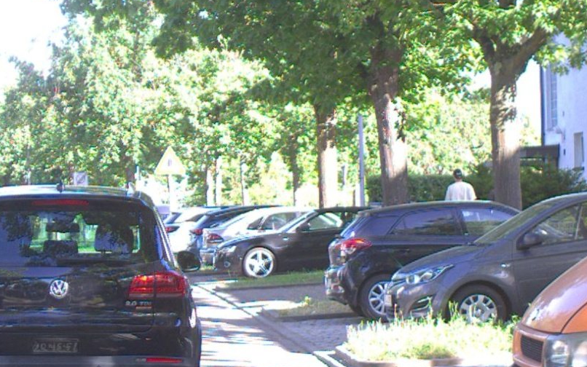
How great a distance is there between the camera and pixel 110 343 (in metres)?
15.0

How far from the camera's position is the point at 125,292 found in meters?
15.2

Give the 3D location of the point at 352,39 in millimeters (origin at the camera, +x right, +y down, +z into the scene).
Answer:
(1088, -2672, 46949)

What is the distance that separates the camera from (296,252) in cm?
4970

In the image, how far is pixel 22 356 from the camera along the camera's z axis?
49.7ft

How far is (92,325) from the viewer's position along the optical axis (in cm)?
1517

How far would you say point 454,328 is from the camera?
2466 cm

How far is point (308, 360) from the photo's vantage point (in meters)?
25.8

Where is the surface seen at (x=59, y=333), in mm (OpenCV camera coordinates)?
(-1418, 901, 15077)

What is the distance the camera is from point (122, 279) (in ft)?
49.7

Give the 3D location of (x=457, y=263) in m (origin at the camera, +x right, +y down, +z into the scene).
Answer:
(1.73, 0.84, 26.52)

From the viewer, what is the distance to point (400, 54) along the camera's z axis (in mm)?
45777
